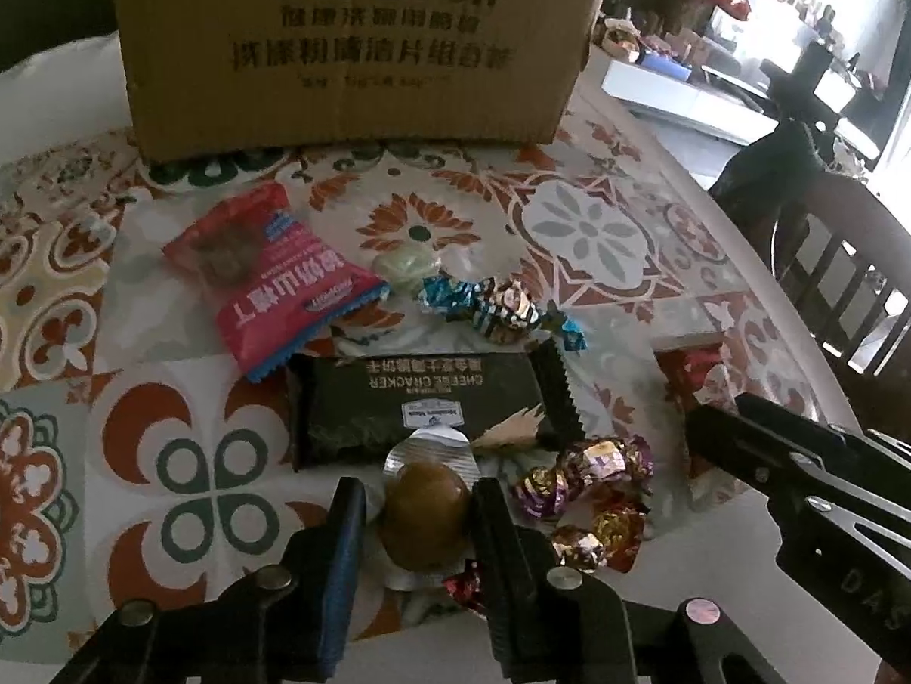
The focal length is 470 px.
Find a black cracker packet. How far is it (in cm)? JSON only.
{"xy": [349, 407], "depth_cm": 13.7}
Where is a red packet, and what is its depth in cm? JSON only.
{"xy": [278, 284], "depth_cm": 14.7}
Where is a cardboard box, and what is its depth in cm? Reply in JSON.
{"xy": [291, 1], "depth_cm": 14.2}
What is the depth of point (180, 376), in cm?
14.3
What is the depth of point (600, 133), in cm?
28.7
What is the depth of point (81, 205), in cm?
18.0
